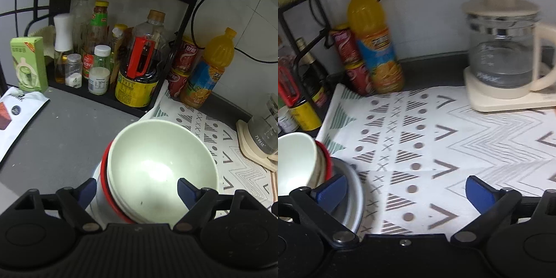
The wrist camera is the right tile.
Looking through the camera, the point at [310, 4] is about 340mm away.
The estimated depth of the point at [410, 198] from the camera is 312mm.
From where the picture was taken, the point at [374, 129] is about 434mm away.
